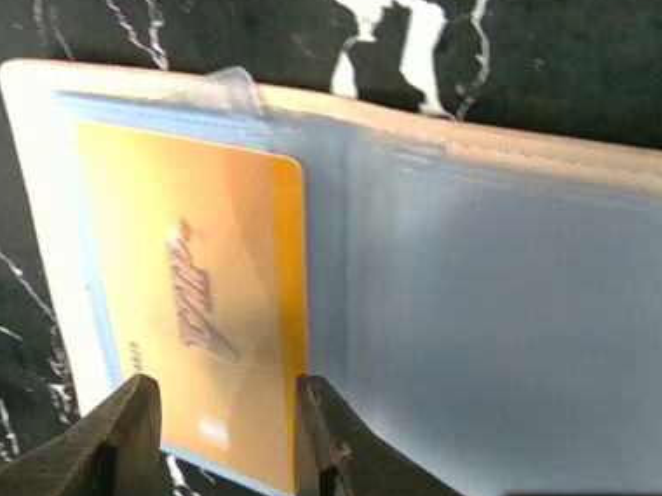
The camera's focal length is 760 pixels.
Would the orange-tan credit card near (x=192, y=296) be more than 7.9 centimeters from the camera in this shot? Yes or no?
Yes.

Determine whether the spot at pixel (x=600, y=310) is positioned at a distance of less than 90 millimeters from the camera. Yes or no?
No.

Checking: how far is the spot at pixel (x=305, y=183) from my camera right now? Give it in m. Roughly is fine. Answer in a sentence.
Seen from the camera, the spot at pixel (x=305, y=183) lies at a depth of 0.14 meters.

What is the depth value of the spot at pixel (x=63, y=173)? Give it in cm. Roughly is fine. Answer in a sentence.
The spot at pixel (x=63, y=173) is at a depth of 17 centimeters.

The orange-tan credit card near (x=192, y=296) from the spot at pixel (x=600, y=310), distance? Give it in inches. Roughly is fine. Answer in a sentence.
A straight line from the orange-tan credit card near (x=192, y=296) to the spot at pixel (x=600, y=310) would be 3 inches long.

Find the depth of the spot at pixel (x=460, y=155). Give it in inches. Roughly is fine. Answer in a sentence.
The distance between the lens and the spot at pixel (x=460, y=155) is 5 inches.

